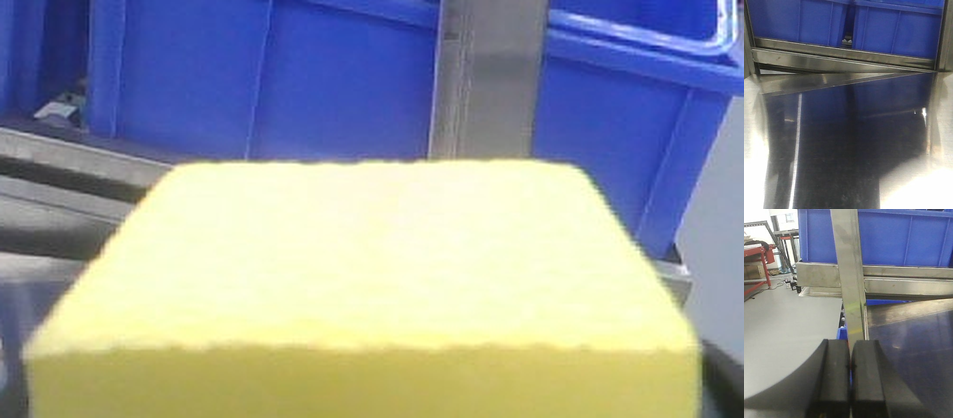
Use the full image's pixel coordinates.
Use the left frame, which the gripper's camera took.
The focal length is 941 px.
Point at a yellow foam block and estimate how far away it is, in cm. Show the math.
Position in the image: (368, 352)
Edges: (29, 398), (699, 398)
Size in the image = 699 − 29 = 670 px
Actual size ≈ 5.3 cm
Distance = focal length × actual size / size in the image = 941 × 5.3 / 670 = 7.4 cm
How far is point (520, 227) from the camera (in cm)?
9.1
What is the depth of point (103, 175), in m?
0.669
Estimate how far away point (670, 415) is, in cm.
7.5
